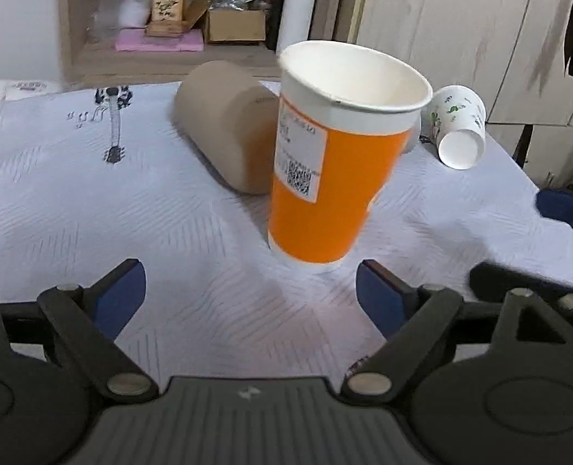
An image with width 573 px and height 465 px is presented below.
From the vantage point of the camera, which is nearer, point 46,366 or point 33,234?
point 46,366

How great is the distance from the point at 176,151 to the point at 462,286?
25.6cm

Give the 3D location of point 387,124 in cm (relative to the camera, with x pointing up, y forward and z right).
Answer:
(5.0, 18.6, 4.9)

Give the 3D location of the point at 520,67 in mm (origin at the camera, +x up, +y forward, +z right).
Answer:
(341, 753, 534)

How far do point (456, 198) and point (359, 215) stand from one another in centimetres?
17.2

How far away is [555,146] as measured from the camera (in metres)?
0.997

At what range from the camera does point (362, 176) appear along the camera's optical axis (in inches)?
8.33

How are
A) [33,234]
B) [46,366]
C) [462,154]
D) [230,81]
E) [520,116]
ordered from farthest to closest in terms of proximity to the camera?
[520,116], [462,154], [230,81], [33,234], [46,366]

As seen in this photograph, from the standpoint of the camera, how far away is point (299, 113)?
0.193m

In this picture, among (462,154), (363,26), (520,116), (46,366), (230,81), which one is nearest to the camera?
(46,366)

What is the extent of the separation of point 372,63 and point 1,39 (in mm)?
1053

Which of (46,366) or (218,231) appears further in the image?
(218,231)

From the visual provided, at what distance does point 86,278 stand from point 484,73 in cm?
82.8

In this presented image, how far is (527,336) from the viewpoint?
0.280ft

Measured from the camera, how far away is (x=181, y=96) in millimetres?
319

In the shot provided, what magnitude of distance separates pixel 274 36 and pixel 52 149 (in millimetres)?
584

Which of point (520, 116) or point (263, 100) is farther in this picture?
point (520, 116)

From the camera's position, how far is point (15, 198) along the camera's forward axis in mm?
263

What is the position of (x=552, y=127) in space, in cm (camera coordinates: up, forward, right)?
(25.5, 93.3, 74.8)

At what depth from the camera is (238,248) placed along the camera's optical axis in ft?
0.900

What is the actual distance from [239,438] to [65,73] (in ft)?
2.482

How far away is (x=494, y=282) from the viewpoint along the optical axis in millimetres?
149

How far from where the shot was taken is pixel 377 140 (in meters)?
0.193
